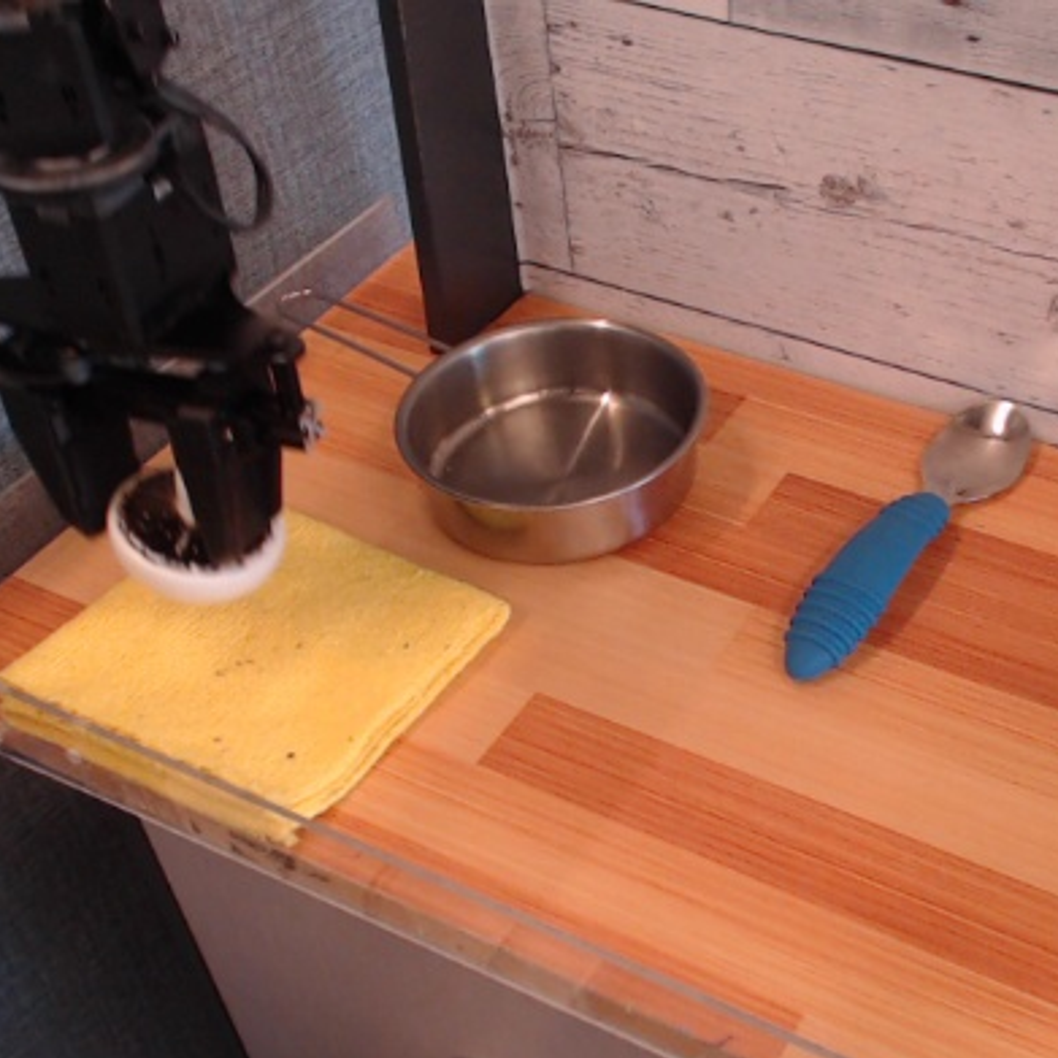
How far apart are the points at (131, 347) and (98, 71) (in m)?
0.07
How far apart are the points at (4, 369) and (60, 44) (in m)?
0.10
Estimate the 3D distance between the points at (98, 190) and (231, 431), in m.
0.07
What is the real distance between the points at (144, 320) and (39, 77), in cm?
6.2
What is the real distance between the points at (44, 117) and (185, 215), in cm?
4.6
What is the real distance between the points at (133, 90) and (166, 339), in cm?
5.9
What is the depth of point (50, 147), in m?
0.38
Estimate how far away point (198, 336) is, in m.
0.41
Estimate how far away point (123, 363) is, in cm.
43.3
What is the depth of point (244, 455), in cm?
42.4
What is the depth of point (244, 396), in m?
0.42
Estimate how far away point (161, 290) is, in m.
0.41
